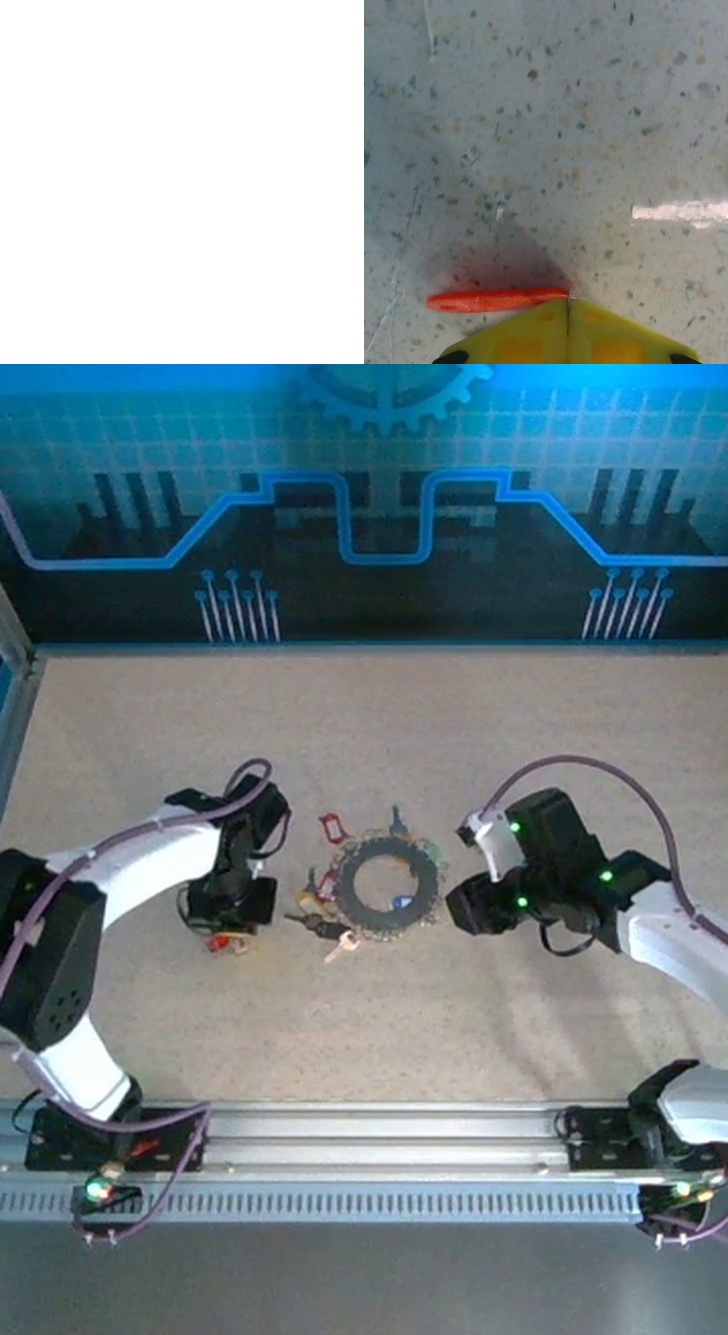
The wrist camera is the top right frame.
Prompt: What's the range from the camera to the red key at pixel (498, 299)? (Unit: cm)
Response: 11.0

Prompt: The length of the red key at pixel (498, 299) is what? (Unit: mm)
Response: 51

